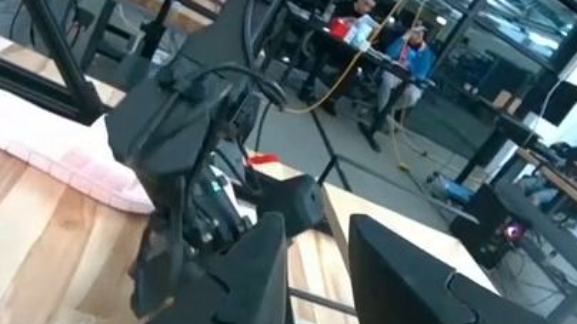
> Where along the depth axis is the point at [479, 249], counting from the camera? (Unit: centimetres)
344.3 centimetres or so.
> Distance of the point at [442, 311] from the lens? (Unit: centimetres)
I'd estimate 6.4 centimetres.
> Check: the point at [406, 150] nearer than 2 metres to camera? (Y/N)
N
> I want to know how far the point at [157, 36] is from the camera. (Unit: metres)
Its depth is about 1.568 metres.
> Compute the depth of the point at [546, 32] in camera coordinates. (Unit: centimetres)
It's about 480.1 centimetres away.
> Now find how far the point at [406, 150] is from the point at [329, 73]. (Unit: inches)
Around 45.5 inches.
